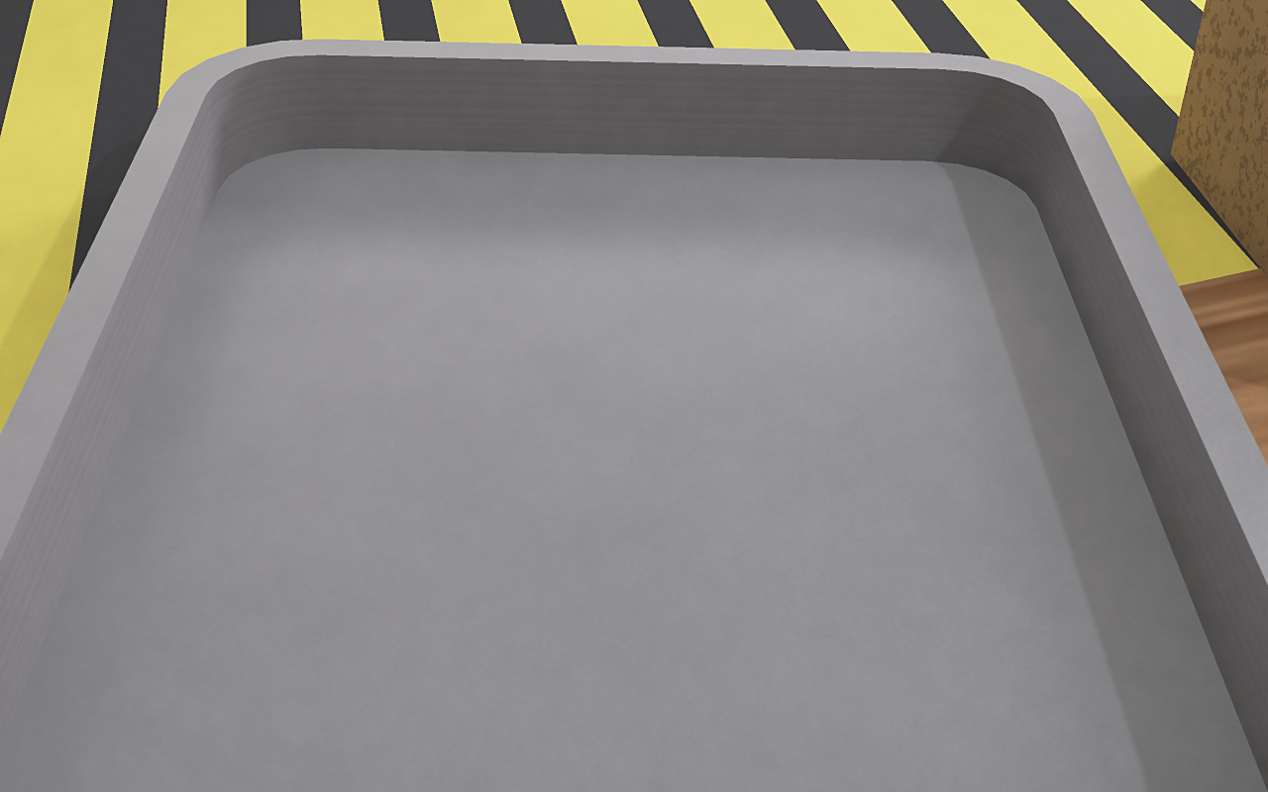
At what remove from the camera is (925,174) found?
1.131 ft

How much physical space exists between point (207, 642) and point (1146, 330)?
5.75 inches

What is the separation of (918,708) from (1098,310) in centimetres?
9.6

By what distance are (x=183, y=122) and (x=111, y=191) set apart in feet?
0.114

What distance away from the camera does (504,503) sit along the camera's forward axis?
0.257m

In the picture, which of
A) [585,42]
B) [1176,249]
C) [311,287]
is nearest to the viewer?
[311,287]

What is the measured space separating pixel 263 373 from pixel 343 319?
0.065 ft

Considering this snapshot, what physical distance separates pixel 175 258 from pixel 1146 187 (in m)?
0.190

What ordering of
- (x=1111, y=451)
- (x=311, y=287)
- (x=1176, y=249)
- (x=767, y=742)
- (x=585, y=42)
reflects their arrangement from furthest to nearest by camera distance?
(x=585, y=42) > (x=1176, y=249) > (x=311, y=287) > (x=1111, y=451) > (x=767, y=742)

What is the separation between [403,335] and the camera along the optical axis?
11.54 inches

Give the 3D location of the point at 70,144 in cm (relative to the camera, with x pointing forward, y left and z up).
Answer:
(35.2, 11.4, 5.1)

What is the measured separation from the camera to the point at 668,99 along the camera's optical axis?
0.341m

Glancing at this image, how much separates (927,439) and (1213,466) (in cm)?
4.9

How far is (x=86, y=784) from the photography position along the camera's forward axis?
211mm

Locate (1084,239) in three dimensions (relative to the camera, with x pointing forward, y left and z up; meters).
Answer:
(0.302, -0.078, 0.027)

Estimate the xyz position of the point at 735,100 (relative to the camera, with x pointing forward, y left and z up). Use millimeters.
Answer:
(341, -20, 58)

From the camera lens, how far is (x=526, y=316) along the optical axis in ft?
0.980

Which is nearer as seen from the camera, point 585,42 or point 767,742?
point 767,742

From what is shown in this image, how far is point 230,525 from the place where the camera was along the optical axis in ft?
0.825

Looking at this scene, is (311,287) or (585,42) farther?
(585,42)

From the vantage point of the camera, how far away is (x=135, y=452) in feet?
0.868

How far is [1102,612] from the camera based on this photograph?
0.792 ft

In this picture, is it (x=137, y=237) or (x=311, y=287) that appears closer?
(x=137, y=237)
